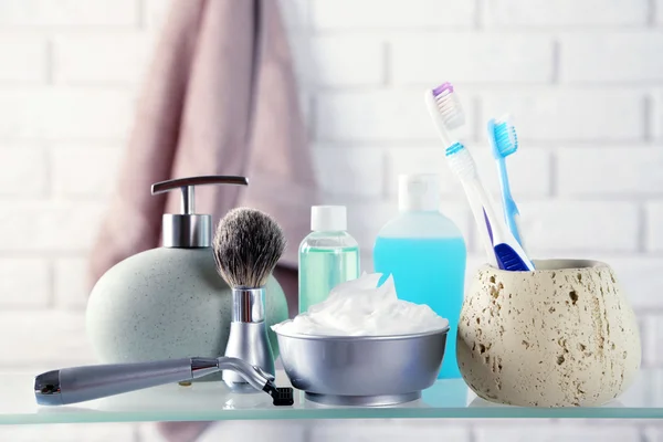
Q1. How long do you think the metal bowl is? (in inches)
A1. 3.4

Q2. Whats the length of the blue liquid bottle at pixel x=424, y=256
(in inches)
A2. 5.3

Q3. Can you estimate how long the shaving brush is? (in inches)
A3. 4.4

Q4. Can you estimate how wide the stone toothbrush holder actually is? (in inches)
A4. 4.0

Q5. Give me the depth of the blue liquid bottle at pixel x=424, y=256. (in inches)
A5. 29.8

